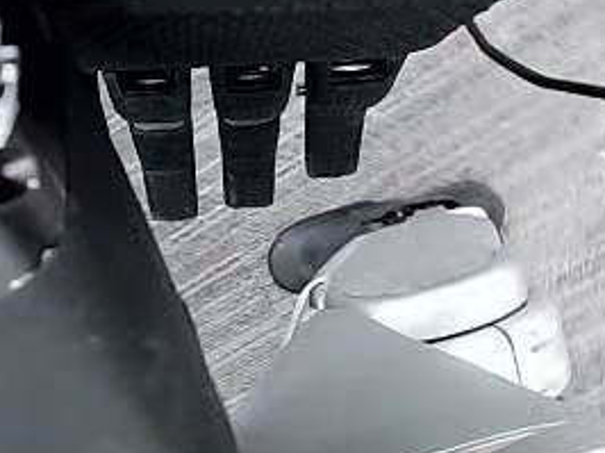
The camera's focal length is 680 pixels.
Between the spot at (292, 233) and the spot at (64, 251), the nearer to the camera turns out to be the spot at (64, 251).
The camera sees the spot at (399, 101) at a depth of sixty-three centimetres.
Looking through the camera, the spot at (246, 137) is about fifteen centimetres away.
The spot at (410, 124) sits sixty-three centimetres from the camera.
The camera's distance to the spot at (44, 167) comes out to six centimetres.
The estimated depth of the spot at (528, 23) from the camera is sixty-three centimetres.
